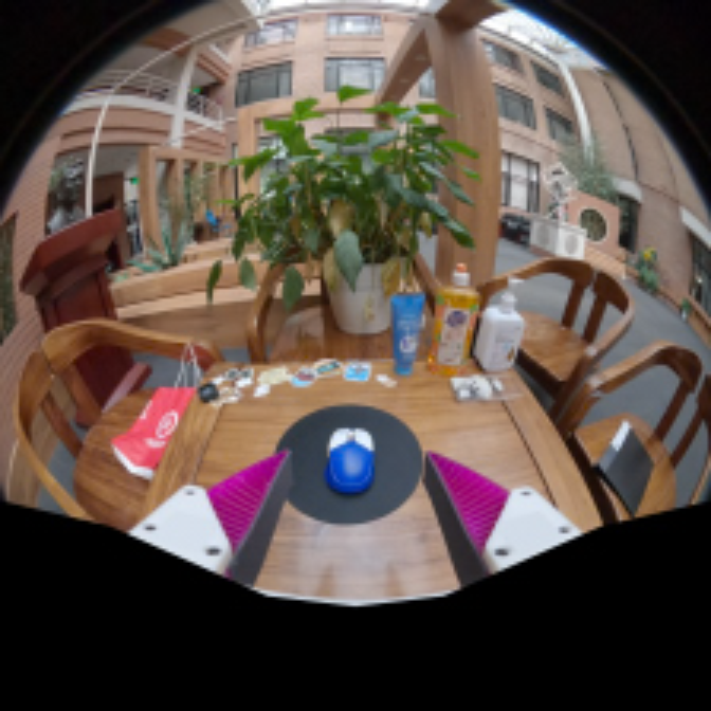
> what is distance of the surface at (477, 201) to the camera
49.8 inches
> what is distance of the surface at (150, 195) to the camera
131.3 inches
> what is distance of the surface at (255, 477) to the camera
4.8 inches
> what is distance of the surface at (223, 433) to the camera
16.1 inches
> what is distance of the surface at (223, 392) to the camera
19.5 inches
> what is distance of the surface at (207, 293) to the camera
33.5 inches
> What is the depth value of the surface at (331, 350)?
36.4 inches
